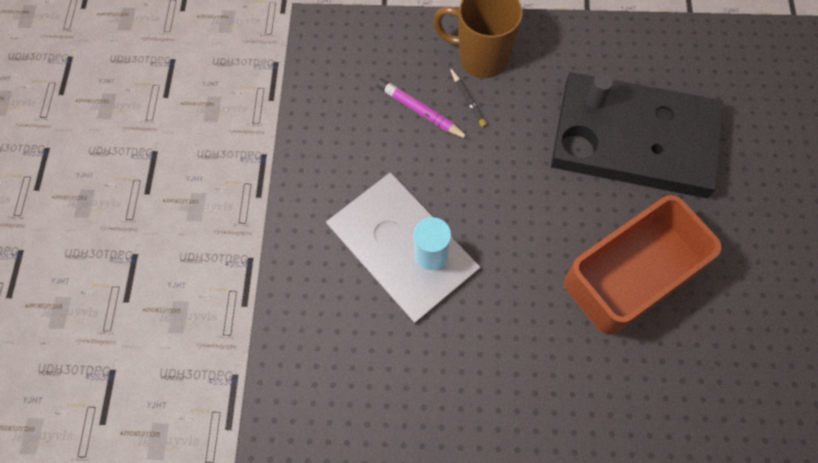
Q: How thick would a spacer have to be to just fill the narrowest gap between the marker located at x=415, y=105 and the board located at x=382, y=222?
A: 9 centimeters
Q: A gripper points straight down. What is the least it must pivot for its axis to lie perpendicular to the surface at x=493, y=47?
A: 87 degrees
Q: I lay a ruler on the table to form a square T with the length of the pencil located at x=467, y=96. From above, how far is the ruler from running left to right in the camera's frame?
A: 23 degrees
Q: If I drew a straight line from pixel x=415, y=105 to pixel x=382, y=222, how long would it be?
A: 16 centimeters
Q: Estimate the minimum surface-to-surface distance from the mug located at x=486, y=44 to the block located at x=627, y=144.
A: 8 centimeters
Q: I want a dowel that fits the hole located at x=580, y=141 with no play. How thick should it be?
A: 4 centimeters
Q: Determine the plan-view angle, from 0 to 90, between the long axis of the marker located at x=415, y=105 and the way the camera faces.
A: 51 degrees
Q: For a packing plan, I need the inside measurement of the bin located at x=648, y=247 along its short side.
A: 8 centimeters
